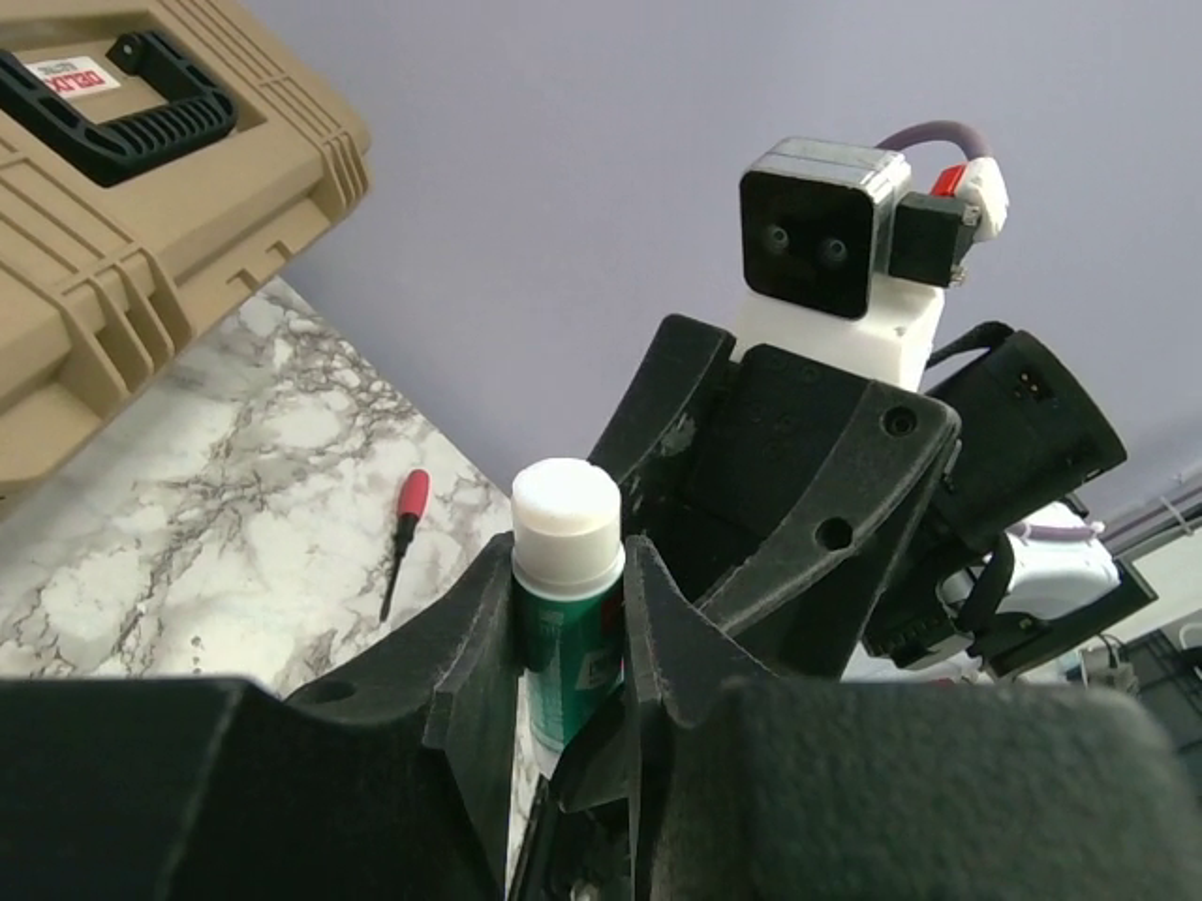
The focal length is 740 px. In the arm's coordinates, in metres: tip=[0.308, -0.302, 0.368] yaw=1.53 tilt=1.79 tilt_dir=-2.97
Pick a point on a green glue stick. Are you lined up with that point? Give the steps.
Green glue stick: at (570, 558)
Spot straight below the gripper: below the image
Gap right in the image: about -0.013 m
Gap up in the image: about -0.024 m (measured parallel to the ground, though from here the point appears above the landing spot)
Image right, in the arm's axes = (cos(yaw), sin(yaw)) = (cos(1.53), sin(1.53)) = (0.041, 0.999)
Image up, in the arm's axes = (-sin(yaw), cos(yaw)) = (-0.999, 0.041)
Move = gap right * image right + gap up * image up = -0.013 * (0.041, 0.999) + (-0.024) * (-0.999, 0.041) = (0.023, -0.014) m
New position = tip + move = (0.308, -0.302) + (0.023, -0.014) = (0.331, -0.316) m
Length of the move = sqrt(0.023^2 + (-0.014)^2) = 0.027 m
Lined up (within 0.02 m)? 0.027 >= 0.02, so no
